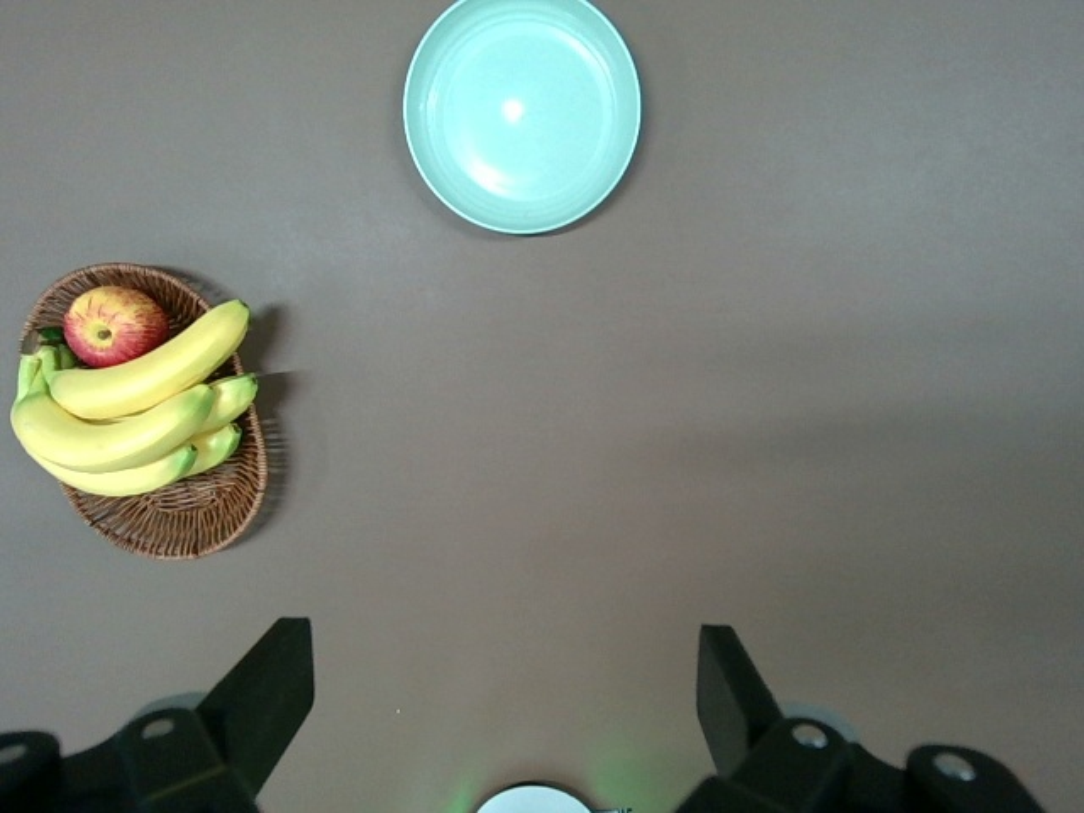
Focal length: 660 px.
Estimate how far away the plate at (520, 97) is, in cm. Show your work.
Actual size ≈ 19.8 cm
Edges: (403, 116), (639, 116)
Apparent size = 639 − 403 = 236 px
Depth = focal length × actual size / apparent size = 660 × 19.8 / 236 = 55.4 cm
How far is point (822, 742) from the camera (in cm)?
10.2
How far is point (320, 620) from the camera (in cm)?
66.9
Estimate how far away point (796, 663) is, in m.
0.669
